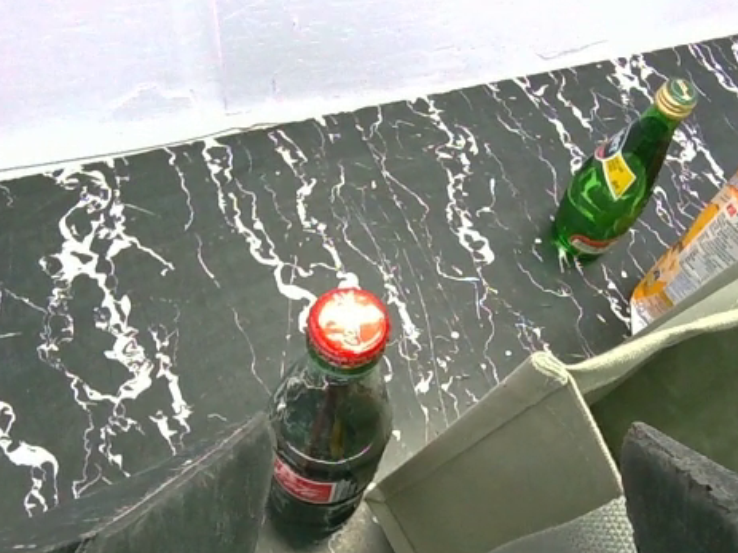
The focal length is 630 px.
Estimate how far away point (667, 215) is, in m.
0.65
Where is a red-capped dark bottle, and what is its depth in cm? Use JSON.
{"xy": [329, 405], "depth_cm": 25.2}
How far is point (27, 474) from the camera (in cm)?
41.9
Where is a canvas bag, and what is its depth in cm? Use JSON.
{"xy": [514, 486], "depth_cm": 26.6}
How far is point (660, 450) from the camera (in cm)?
12.1
